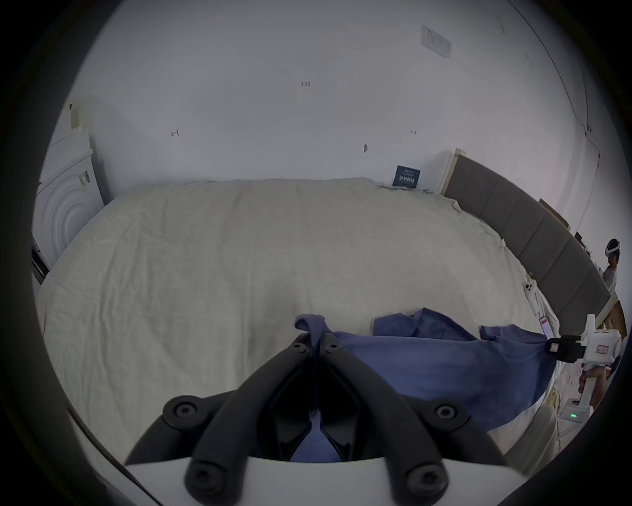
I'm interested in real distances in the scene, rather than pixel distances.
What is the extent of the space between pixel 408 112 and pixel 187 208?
1.125 m

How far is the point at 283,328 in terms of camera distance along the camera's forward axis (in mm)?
290

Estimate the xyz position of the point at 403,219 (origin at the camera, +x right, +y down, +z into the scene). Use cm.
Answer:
(31.3, -12.4, 62.2)

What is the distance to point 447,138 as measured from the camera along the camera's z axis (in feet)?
2.693

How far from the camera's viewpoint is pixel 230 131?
2.267 feet

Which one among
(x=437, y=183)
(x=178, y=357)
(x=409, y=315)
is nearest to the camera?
(x=178, y=357)

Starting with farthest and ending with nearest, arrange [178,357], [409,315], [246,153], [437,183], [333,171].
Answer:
[437,183], [333,171], [246,153], [409,315], [178,357]

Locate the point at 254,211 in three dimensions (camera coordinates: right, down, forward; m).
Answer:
(-0.195, -0.133, 0.558)

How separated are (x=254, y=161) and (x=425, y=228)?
2.670 ft

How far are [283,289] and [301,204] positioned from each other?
361mm

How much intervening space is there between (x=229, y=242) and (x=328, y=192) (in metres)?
0.451

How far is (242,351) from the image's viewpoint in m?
0.250

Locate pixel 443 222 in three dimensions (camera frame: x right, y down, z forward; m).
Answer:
(0.530, -0.129, 0.654)

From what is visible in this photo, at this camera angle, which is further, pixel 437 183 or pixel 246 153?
pixel 437 183

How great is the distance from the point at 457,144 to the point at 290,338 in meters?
1.400

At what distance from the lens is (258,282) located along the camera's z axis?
351 millimetres

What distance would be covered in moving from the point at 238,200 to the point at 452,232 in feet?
2.676

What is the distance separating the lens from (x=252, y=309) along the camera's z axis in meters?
0.306

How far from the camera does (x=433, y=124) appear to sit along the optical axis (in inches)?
30.08

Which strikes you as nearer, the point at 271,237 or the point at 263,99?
the point at 271,237

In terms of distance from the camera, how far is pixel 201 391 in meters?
0.188

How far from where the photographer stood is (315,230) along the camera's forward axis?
50.5cm

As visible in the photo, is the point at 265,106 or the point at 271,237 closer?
the point at 271,237
